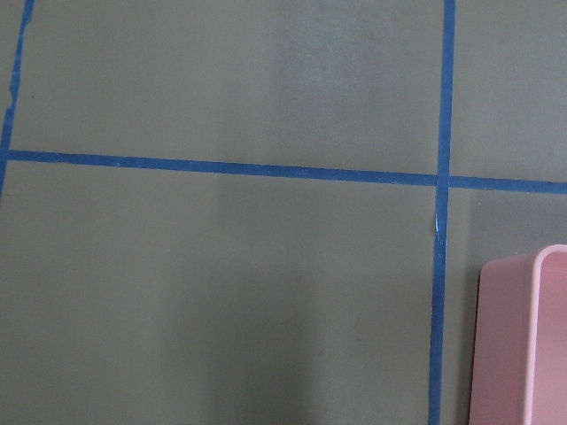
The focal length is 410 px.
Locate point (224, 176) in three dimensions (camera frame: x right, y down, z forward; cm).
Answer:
(-5.4, -3.1, 36.6)

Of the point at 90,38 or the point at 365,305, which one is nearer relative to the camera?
the point at 365,305

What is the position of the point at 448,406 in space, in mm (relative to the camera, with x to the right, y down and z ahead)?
(133, 159, 332)

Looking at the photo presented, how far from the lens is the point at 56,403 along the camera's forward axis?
35.4cm

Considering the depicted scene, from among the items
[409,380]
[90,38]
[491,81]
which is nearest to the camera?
[409,380]

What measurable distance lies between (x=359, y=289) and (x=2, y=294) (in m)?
0.32

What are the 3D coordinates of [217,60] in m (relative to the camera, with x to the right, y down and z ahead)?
(-0.062, -0.139, 0.379)

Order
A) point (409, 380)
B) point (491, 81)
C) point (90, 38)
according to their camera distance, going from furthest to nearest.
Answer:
point (90, 38) → point (491, 81) → point (409, 380)

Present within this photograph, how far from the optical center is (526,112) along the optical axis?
0.35 meters

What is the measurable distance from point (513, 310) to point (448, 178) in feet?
0.41

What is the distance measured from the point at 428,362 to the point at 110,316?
0.27 m

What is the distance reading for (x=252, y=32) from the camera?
0.38 metres

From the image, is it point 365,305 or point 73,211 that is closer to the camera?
point 365,305

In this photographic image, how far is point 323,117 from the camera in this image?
1.199ft

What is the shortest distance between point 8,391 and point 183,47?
0.35 meters

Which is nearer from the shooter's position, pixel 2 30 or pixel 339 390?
pixel 339 390

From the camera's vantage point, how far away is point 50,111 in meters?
0.39

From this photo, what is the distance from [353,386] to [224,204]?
188 mm

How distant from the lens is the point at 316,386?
1.116 ft

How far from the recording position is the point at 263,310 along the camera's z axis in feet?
1.15

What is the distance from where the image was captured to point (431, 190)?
352 millimetres

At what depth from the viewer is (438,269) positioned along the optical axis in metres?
0.34

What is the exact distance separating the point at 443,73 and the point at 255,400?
1.070 ft
